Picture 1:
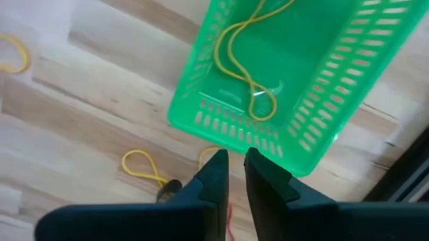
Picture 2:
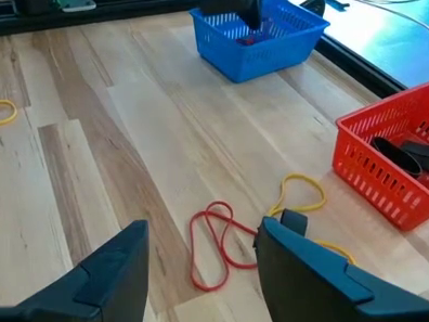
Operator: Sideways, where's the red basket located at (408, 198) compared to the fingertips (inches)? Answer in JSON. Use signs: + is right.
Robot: {"right_in": 7.0}
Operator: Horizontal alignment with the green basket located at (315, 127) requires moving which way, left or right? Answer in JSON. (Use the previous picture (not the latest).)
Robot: {"value": "right"}
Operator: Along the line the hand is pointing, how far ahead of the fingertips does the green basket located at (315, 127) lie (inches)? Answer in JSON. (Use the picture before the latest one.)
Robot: {"value_in": 2.4}
